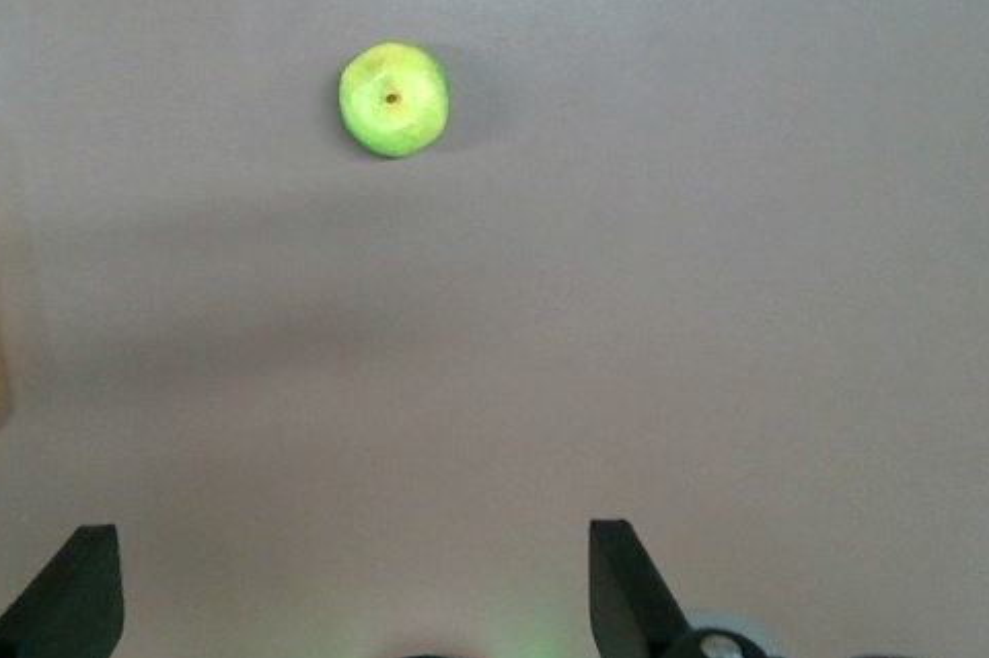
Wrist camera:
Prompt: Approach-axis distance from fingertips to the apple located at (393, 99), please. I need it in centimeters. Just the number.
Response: 40.0

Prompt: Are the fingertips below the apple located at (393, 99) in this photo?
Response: yes

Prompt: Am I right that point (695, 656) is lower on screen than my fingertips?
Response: yes

